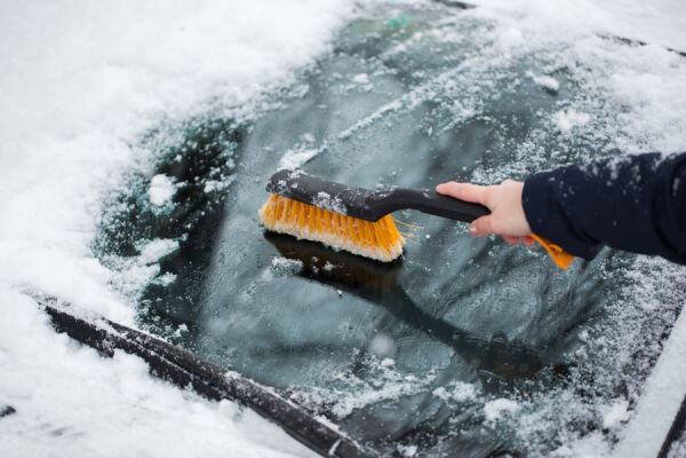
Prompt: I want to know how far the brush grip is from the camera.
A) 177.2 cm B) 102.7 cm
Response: B) 102.7 cm

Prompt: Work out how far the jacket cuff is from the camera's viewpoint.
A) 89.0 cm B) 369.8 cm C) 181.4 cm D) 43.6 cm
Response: A) 89.0 cm

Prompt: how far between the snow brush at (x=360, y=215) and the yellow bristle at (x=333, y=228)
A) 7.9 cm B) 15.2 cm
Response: A) 7.9 cm

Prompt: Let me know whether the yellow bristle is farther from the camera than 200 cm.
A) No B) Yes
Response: A) No

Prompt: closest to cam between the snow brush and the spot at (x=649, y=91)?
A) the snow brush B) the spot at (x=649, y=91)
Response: A) the snow brush

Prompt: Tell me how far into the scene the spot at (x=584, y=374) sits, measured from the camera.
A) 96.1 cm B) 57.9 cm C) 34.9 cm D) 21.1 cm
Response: A) 96.1 cm

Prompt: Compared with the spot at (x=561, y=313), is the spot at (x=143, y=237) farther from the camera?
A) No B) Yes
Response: B) Yes

